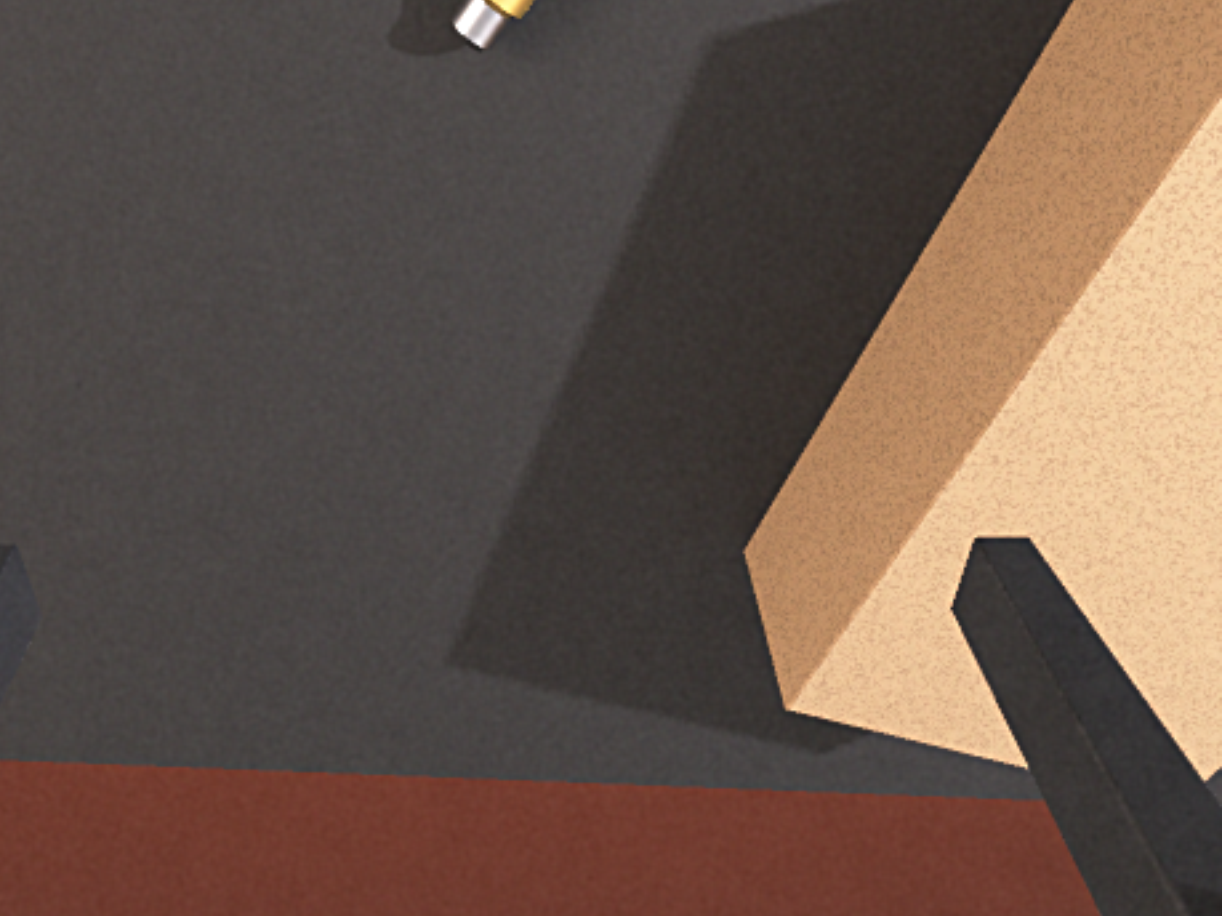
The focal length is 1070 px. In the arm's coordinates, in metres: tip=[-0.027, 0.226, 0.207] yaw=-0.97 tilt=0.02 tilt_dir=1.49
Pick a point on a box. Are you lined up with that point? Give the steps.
Box: pixel (1036, 395)
Where the gripper would land: (516, 8)
Offset right in the picture ≈ 0.137 m
Offset up in the picture ≈ -0.078 m
Picture right, in the arm's axes = (cos(yaw), sin(yaw)) = (cos(-0.97), sin(-0.97)) = (0.565, -0.825)
Picture up, in the arm's axes = (-sin(yaw), cos(yaw)) = (0.825, 0.565)
Move = offset right · picture right + offset up · picture up = 0.137 · (0.565, -0.825) + (-0.078) · (0.825, 0.565) = (0.013, -0.157) m
Goal = tip + move = (-0.027, 0.226) + (0.013, -0.157) = (-0.014, 0.069) m
Distance to move = √(0.013² + (-0.157)²) = 0.158 m
Lined up (within 0.02 m)? 0.158 ≥ 0.02, so no
